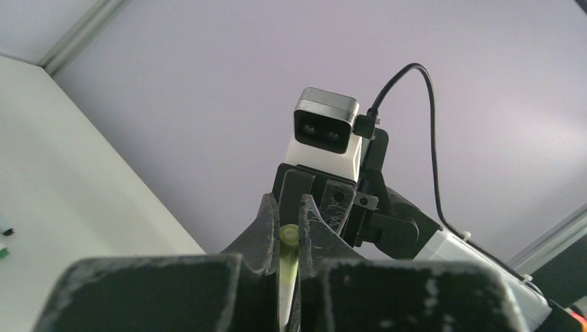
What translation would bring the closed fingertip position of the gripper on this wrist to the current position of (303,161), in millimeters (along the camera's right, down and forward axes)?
(8, -22, 86)

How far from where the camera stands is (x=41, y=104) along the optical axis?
0.509m

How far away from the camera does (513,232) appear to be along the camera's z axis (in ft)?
2.129

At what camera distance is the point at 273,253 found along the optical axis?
80mm

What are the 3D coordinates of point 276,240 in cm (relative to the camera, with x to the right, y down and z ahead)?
(-0.6, 2.2, 9.1)

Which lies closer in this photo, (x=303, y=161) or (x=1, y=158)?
(x=303, y=161)

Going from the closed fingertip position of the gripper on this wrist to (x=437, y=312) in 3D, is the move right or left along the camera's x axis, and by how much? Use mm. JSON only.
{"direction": "right", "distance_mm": 16}

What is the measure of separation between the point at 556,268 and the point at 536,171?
0.206 meters

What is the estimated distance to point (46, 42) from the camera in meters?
0.631

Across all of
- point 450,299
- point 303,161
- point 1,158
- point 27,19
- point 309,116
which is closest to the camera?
point 450,299

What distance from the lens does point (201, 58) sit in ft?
2.243

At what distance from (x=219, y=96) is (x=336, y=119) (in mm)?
536

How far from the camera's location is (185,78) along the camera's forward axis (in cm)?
68.8

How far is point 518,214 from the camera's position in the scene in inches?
25.43

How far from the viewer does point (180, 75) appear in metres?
0.688

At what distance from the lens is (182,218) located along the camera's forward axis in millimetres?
679

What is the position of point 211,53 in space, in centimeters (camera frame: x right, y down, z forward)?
(-19.2, -26.1, 68.1)

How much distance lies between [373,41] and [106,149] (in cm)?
59.7

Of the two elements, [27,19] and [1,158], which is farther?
[27,19]

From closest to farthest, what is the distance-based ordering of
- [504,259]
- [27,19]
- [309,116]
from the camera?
[309,116], [27,19], [504,259]

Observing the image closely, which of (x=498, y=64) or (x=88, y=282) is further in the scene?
(x=498, y=64)

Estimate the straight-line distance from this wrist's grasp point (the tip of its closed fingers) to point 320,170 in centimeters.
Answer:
8.8

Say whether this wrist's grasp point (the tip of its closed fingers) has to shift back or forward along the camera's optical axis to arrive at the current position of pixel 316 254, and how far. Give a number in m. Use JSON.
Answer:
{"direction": "back", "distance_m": 0.072}

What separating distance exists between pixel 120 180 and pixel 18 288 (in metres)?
0.268

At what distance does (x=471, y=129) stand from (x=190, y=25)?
0.673 metres

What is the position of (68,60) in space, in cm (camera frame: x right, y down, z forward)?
(-51.8, -24.3, 67.1)

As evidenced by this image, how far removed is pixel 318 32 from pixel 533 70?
46.6 cm
